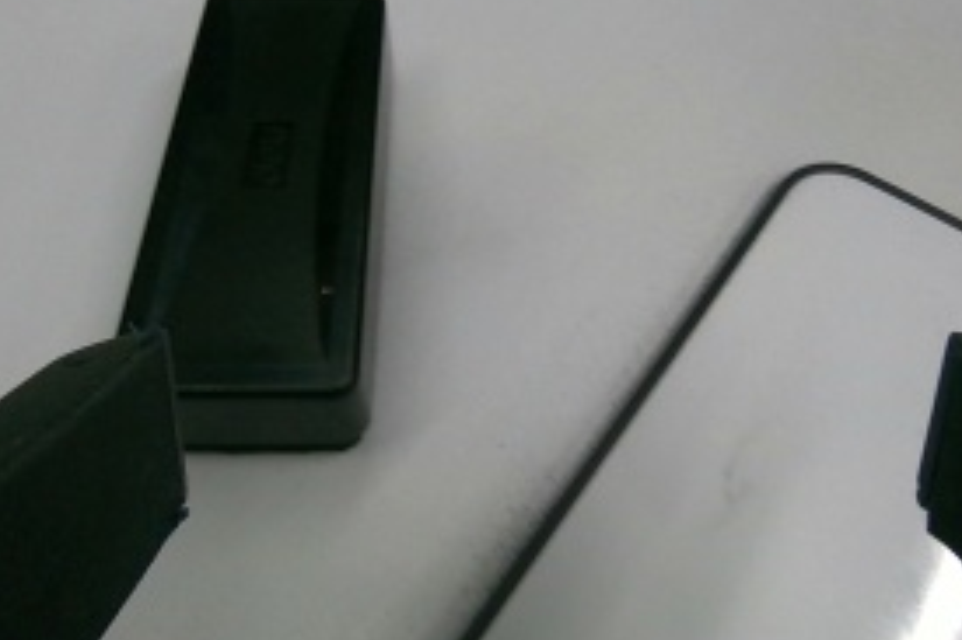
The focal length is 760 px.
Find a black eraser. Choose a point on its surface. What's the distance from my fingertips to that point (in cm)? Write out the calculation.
Where the fingertips would meet: pixel (547, 358), depth ≈ 11.4 cm
Black eraser: pixel (253, 274), depth ≈ 16.1 cm
Forward = object depth - fingertip depth = 16.1 - 11.4 = 4.7 cm
Right of the fingertips ≈ -5.8 cm
Down from the fingertips ≈ -1.5 cm
Total distance = √(forward² + right² + down²) = √(4.7² + (-5.8)² + (-1.5)²) = 7.6 cm
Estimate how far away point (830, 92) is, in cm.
23.9
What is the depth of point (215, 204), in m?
0.170
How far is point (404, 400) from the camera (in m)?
0.178
